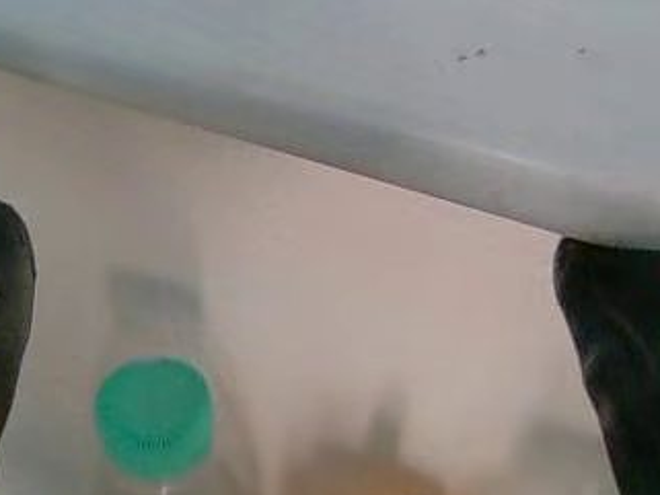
Of pixel [231, 42] and the green cap located at [153, 430], which sits deeper in the scene? Format: JSON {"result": "green cap located at [153, 430]"}
From where this photo was taken, how far away is pixel [654, 270]? In cm, please. A rough figure will do. Format: JSON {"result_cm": 8}
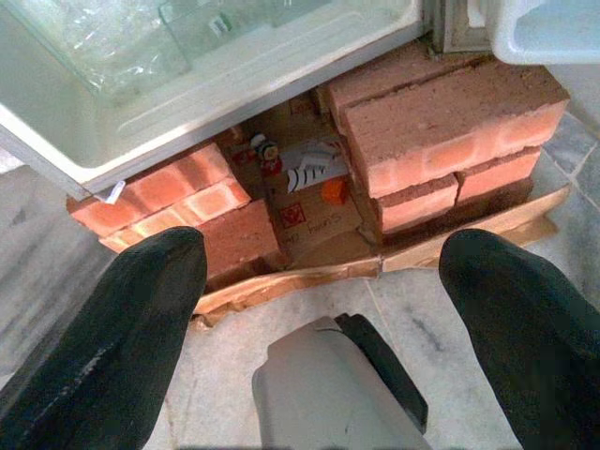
Of pixel [554, 344] and pixel [527, 22], which sits deeper in the scene? Format: JSON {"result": "pixel [527, 22]"}
From where this photo was taken, how far away is pixel [311, 218]? In cm, please. A rough figure will do. Format: JSON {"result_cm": 58}
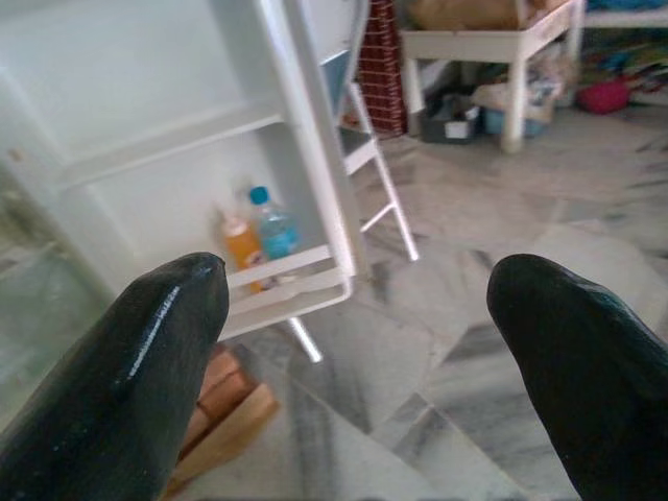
Of pixel [573, 312] and the door shelf located at [282, 277], which sits deeper in the scene? Format: JSON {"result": "door shelf located at [282, 277]"}
From where this photo was taken, how far away is pixel [261, 466]? In cm, please. A rough figure will do. Format: JSON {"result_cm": 84}
